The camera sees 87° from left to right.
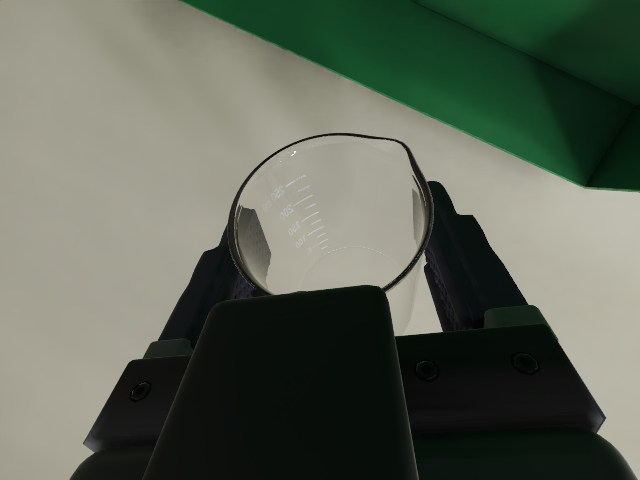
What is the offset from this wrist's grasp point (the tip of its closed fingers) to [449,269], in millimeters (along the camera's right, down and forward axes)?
(31, 17, -58)

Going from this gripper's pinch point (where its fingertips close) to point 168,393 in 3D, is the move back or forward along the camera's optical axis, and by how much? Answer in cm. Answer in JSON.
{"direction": "back", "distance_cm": 8.6}

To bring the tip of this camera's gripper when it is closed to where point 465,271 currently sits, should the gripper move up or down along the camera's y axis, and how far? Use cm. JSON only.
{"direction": "down", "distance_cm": 1.8}

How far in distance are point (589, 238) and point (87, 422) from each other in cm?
47.0

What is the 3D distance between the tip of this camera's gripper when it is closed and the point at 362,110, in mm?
129

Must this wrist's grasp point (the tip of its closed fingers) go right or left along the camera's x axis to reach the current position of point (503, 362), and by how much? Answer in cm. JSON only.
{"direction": "right", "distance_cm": 2.7}

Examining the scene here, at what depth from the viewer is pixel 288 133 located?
257 millimetres

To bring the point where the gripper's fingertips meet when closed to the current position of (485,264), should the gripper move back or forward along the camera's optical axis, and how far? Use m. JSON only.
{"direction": "back", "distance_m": 0.061}

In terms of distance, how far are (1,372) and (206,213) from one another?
0.260 meters

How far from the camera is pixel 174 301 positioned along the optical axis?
0.292m

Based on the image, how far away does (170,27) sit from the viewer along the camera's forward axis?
0.248 meters

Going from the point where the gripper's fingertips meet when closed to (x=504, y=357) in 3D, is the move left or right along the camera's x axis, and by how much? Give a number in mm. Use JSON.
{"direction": "right", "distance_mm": 27}

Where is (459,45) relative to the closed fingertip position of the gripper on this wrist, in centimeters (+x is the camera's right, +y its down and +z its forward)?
(7.3, -10.4, 3.7)

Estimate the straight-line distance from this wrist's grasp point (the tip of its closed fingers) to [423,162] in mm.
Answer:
130

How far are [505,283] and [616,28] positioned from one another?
5.55 inches

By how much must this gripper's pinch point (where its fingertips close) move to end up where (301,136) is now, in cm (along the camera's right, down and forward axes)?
(-2.2, -7.1, 9.9)

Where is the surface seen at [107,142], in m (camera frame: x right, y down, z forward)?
(-0.170, -0.078, 0.268)

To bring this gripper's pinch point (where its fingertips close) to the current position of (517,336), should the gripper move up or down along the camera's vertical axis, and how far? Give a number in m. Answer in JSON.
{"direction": "down", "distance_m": 0.028}

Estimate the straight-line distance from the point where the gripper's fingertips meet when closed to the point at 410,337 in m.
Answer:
0.092

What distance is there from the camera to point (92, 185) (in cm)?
27.6
